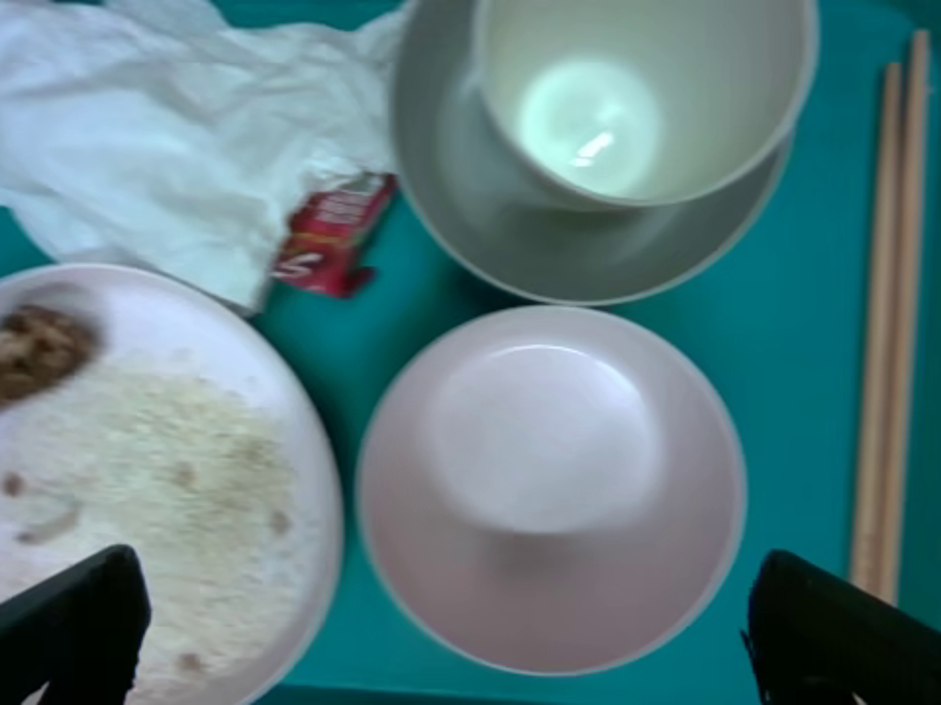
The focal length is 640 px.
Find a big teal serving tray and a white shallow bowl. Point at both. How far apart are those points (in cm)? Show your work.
Big teal serving tray: at (767, 316), depth ≈ 23.6 cm
White shallow bowl: at (553, 482), depth ≈ 24.4 cm
Offset in the image plane ≈ 10.1 cm
Depth offset = 24.4 - 23.6 = 0.8 cm
Total distance = √(offset in the image plane² + depth offset²) = √(10.1² + 0.8²) = 10.1 cm
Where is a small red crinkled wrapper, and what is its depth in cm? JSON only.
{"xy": [330, 226], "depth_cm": 22.8}
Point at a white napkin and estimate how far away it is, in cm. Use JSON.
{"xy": [151, 126], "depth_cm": 19.7}
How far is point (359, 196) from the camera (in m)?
0.231
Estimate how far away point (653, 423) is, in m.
0.236
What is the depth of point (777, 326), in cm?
23.6
